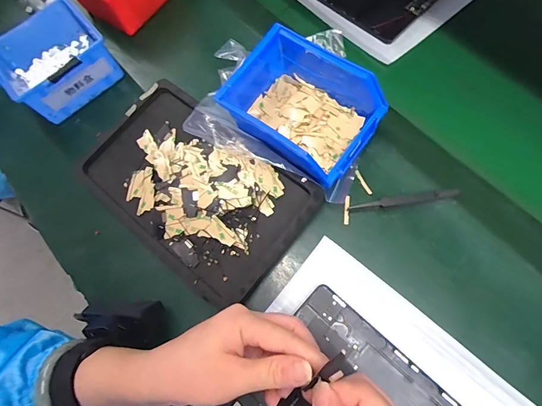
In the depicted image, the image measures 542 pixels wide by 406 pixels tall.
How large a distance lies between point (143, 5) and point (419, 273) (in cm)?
50.3

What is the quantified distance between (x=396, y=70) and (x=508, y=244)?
0.765ft

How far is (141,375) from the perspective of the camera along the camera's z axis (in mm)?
233

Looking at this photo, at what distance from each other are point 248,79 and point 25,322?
0.325m

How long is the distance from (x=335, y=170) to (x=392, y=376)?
0.197 m

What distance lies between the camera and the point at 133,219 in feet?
1.289

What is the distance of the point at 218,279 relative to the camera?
0.349 metres

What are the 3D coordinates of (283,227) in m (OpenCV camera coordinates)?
(0.013, 0.024, 0.347)

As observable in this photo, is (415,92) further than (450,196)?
Yes

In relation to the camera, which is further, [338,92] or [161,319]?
[338,92]

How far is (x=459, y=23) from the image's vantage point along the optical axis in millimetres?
441

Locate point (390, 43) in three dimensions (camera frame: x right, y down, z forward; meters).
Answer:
(0.151, -0.202, 0.441)

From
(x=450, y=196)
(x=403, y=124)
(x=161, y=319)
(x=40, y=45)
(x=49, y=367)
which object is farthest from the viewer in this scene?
(x=40, y=45)

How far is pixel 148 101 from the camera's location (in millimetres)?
445

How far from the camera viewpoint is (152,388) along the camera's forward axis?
229mm

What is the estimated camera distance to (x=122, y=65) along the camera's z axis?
18.91 inches

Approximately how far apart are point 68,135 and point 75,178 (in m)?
0.109

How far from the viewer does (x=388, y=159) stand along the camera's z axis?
15.37 inches

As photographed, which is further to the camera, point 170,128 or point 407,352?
point 170,128

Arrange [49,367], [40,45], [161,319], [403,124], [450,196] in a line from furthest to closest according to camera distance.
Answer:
[40,45], [403,124], [450,196], [161,319], [49,367]

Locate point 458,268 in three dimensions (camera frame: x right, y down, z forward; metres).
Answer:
(0.182, 0.064, 0.339)

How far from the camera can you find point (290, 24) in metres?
0.496

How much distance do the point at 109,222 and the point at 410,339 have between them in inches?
13.37
